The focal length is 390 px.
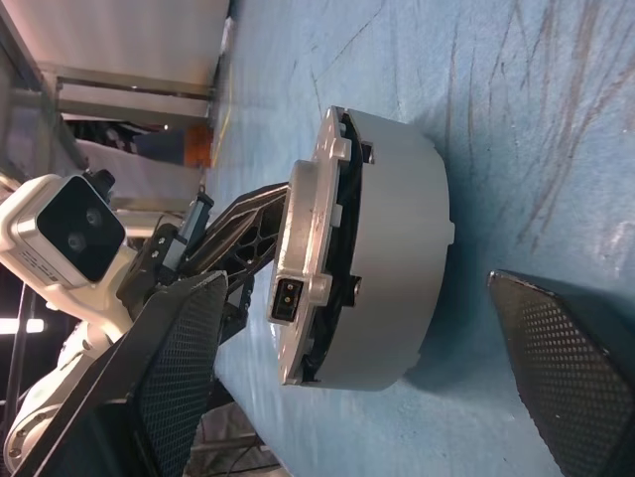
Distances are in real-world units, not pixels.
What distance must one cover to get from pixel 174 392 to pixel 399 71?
154mm

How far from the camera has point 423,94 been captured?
152mm

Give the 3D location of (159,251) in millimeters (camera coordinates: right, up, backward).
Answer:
(-73, -6, -188)

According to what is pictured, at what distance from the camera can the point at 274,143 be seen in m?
0.380

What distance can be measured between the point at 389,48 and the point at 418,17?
0.076 feet

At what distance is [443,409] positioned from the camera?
0.436 feet

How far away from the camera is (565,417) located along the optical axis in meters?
0.072

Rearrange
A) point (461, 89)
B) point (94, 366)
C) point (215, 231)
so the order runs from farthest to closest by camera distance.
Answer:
point (215, 231) > point (461, 89) > point (94, 366)

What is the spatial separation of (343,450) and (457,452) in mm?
100

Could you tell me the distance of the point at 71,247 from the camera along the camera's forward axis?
0.175 m

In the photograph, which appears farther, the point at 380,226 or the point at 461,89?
the point at 461,89

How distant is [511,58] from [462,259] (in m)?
0.060

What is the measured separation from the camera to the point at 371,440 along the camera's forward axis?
18.2cm

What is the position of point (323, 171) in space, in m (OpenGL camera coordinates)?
(0.003, 0.019, -0.108)

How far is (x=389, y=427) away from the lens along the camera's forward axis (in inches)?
6.57

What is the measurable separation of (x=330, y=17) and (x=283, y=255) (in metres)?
0.201

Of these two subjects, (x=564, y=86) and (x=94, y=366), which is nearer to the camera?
(x=94, y=366)

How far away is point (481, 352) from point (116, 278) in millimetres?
167

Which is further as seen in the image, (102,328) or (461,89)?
(102,328)

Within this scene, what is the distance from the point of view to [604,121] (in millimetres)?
85

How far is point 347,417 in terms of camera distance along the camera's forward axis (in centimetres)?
20.6

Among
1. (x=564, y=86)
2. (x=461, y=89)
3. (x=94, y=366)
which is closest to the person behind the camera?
(x=94, y=366)

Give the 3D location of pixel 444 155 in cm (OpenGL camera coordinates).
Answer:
(4.6, 2.9, -13.7)
